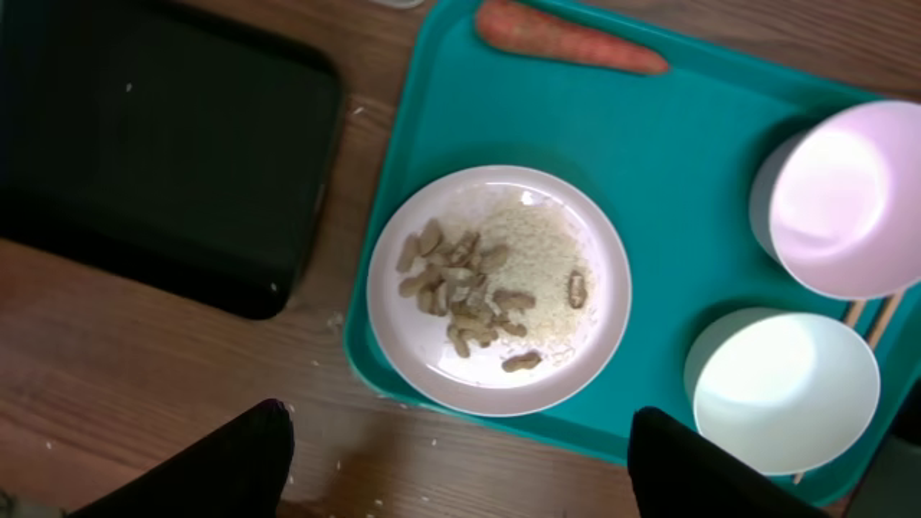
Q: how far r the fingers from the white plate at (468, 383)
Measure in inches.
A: 10.8 inches.
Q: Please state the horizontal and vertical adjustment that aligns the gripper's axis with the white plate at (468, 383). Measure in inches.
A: 0.2 inches to the right / 6.8 inches down.
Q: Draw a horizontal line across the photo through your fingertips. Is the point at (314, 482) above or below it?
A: Below.
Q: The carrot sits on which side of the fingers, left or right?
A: Right.
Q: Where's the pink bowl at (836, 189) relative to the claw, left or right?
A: Right.
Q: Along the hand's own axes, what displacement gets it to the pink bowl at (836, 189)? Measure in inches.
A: 10.1 inches to the right / 0.9 inches down / 9.3 inches forward.
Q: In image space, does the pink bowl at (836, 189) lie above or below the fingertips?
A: Above.
